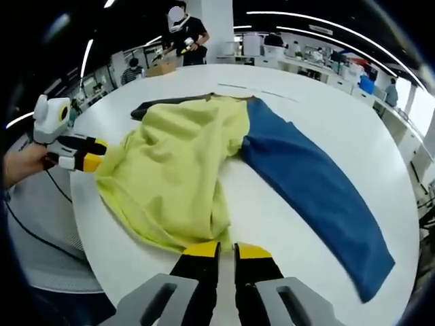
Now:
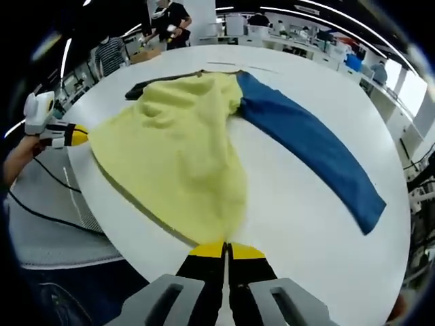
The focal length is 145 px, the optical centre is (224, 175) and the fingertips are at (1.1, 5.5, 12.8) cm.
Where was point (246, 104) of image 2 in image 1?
[250, 144]
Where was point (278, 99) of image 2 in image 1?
[290, 136]
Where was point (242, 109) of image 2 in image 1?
[244, 151]
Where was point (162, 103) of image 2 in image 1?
[161, 130]
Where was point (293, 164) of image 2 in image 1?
[293, 222]
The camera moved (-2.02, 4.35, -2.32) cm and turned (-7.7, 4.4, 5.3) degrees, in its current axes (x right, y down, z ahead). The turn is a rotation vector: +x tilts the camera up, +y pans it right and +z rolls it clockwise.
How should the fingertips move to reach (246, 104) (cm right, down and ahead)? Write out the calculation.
Same point in image 1: (250, 144)
Lens distortion: too large to triangulate
Estimated depth ≈ 21.7 cm
Right of the camera ≈ 3.7 cm
Down from the camera ≈ -11.8 cm
Offset = (right, down, depth) - fingertips = (3.7, -11.8, 21.7) - (1.1, 5.5, 12.8) = (2.6, -17.3, 8.9) cm
Between the fingers? no
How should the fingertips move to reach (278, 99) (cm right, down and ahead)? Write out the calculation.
Same point in image 1: (290, 136)
Lens distortion: too large to triangulate
Estimated depth ≈ 24.2 cm
Right of the camera ≈ 10.6 cm
Down from the camera ≈ -15.0 cm
Offset = (right, down, depth) - fingertips = (10.6, -15.0, 24.2) - (1.1, 5.5, 12.8) = (9.5, -20.5, 11.4) cm
Between the fingers? no
